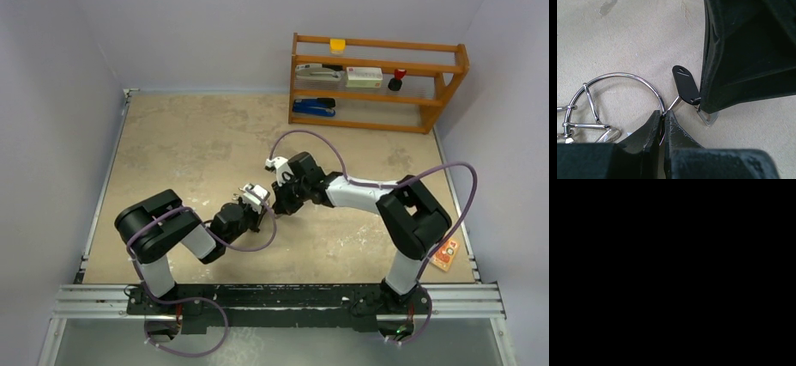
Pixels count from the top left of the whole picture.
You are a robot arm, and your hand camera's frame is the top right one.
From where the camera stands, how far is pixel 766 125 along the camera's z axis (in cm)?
15.8

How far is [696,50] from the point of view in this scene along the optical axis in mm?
182

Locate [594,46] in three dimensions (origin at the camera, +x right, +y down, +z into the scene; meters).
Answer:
(-0.087, -0.046, 0.175)

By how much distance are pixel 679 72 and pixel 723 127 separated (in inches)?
2.58

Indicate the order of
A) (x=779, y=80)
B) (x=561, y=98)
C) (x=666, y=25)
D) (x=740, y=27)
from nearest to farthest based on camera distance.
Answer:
(x=740, y=27) < (x=779, y=80) < (x=561, y=98) < (x=666, y=25)

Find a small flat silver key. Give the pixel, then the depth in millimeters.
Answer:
(708, 117), 156 millimeters

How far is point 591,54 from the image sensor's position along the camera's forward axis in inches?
6.77

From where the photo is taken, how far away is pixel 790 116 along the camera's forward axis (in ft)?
0.532

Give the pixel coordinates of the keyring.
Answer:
[621, 79]

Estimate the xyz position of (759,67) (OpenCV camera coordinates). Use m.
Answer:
(0.045, -0.012, 0.092)

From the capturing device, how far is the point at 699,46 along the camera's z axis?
184mm

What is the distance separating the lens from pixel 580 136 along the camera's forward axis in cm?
14.3

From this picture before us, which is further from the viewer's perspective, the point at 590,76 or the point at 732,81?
the point at 590,76

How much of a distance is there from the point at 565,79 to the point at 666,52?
10.4cm

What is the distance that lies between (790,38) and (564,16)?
0.221 meters

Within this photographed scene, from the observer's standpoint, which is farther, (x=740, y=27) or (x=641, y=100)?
(x=641, y=100)

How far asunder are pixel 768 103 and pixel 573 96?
0.186 metres

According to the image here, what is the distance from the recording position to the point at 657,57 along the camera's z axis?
175mm

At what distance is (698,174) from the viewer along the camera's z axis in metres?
0.031
